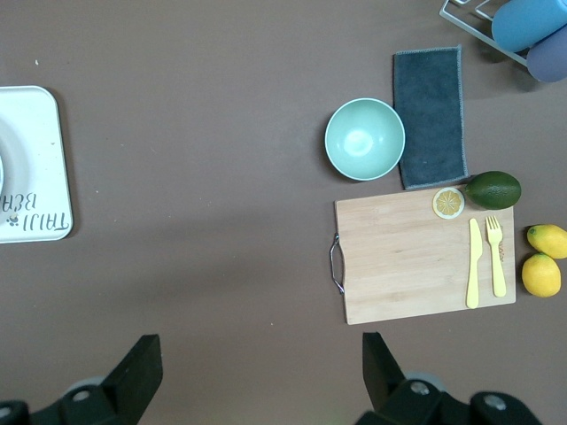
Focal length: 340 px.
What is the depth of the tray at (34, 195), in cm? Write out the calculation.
Real span ~ 26.3 cm
Edges: (36, 87), (36, 240)
Span in pixels = 240 - 87 = 153 px
Distance = focal length * real span / span in pixels = 340 * 26.3 / 153 = 58.4 cm
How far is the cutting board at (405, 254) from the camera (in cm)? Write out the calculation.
Real span ~ 32.1 cm
Edges: (343, 262), (513, 241)
Span in pixels = sqrt((513 - 343)**2 + (262 - 241)**2) = 171 px
Distance = focal length * real span / span in pixels = 340 * 32.1 / 171 = 63.8 cm
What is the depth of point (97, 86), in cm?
57.9
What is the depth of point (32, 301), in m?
0.622
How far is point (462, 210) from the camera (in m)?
0.619
